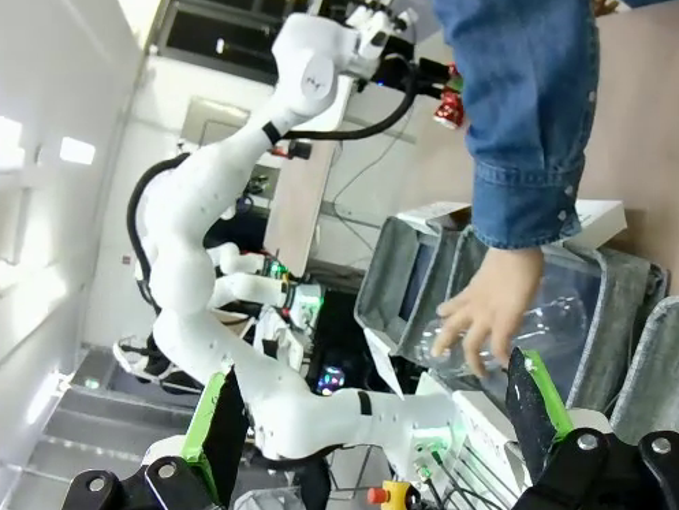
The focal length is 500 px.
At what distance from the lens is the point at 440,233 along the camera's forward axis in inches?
27.39

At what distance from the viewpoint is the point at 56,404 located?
13.228 feet

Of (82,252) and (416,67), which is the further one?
(82,252)

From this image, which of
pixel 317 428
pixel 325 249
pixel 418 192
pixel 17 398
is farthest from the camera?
pixel 17 398

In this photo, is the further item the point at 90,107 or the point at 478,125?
the point at 90,107

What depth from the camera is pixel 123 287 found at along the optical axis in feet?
18.005

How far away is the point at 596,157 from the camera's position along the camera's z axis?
20.94 inches

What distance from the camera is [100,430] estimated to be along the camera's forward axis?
400.6 centimetres

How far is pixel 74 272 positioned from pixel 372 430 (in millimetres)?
4520

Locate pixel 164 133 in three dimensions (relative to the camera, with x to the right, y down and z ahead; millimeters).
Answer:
(-2047, -1413, 5438)

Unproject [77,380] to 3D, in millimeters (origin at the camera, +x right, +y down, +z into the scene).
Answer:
(-2679, 1269, 4461)

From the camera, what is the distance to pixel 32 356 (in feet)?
11.492

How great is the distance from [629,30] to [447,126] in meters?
0.481

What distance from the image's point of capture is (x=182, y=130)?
17.988 ft

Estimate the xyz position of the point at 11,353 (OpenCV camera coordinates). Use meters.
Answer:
(-2.420, 0.716, 3.049)

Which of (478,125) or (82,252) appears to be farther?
(82,252)

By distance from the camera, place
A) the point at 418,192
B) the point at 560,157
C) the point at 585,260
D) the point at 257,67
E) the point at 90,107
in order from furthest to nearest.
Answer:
the point at 257,67, the point at 90,107, the point at 418,192, the point at 585,260, the point at 560,157

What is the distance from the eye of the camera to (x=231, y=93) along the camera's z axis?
218.22 inches

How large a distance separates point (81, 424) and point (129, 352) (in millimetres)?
2878

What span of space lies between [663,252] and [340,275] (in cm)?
165.0

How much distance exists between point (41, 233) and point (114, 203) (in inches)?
82.23

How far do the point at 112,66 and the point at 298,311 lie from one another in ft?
12.195

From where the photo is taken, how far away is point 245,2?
5297mm
